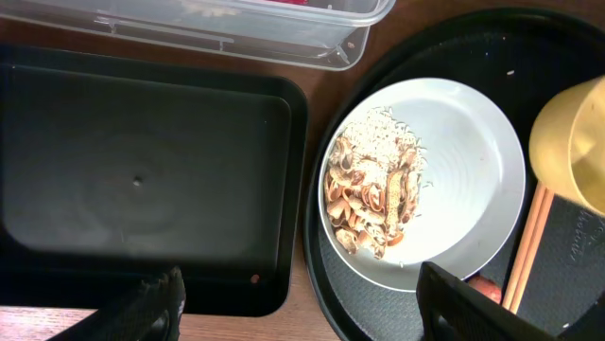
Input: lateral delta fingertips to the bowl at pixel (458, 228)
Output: Right 14.8 centimeters.
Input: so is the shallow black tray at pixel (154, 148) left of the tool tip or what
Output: Yes.
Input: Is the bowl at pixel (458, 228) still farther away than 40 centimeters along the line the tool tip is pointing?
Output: No.
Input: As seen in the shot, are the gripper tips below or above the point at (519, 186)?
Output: Below.
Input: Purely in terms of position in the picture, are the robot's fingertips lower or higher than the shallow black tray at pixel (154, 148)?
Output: Lower.
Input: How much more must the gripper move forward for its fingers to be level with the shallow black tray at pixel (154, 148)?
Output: 16.7 centimeters.
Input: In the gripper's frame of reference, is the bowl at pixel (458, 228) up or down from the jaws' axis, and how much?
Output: Down 10.4 centimeters.
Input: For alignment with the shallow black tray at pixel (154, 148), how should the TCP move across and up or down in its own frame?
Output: Left 12.4 centimeters; down 2.3 centimeters.
